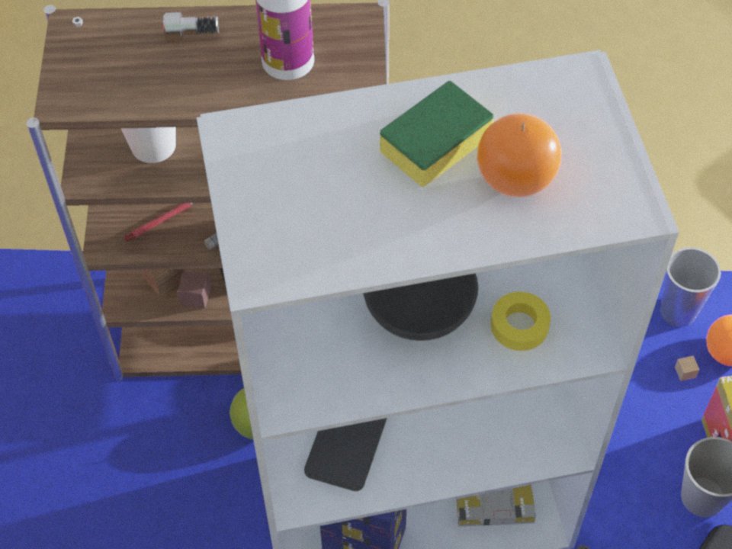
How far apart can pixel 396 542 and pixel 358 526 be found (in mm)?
92

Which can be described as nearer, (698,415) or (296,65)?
(296,65)

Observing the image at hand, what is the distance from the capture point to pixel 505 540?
5.752 ft

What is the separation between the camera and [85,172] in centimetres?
156.1

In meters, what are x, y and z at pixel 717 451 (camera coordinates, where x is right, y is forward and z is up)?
(0.466, 1.751, -0.234)

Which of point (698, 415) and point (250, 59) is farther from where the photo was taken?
point (698, 415)

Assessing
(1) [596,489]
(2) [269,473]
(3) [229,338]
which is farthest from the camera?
(3) [229,338]

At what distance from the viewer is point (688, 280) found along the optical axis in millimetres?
1929

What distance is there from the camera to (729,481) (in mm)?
1769

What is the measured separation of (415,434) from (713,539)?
1.531 ft

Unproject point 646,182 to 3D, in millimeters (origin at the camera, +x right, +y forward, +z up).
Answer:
(249, 1172, 81)

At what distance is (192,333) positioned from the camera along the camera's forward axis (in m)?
1.924

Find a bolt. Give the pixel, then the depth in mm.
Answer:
[187, 26], 1468 mm

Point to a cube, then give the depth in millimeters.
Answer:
(687, 368), 1875 millimeters

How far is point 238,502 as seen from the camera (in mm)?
1793

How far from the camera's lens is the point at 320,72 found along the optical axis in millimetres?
1460

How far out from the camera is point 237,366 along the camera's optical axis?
1894 millimetres

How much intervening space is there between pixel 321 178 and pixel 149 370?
795mm

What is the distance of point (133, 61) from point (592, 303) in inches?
22.45
